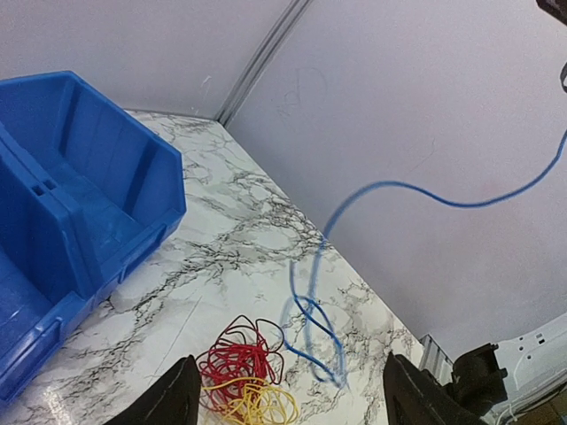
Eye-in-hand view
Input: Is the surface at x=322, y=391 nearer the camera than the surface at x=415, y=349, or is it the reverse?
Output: The surface at x=322, y=391 is closer.
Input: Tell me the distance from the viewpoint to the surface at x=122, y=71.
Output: 460 mm, roughly.
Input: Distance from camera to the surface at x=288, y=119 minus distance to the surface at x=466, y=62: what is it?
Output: Something like 224 mm.
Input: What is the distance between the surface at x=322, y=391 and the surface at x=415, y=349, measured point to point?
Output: It comes to 265 mm.
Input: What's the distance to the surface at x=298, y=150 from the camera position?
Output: The camera is 669 mm from the surface at x=298, y=150.
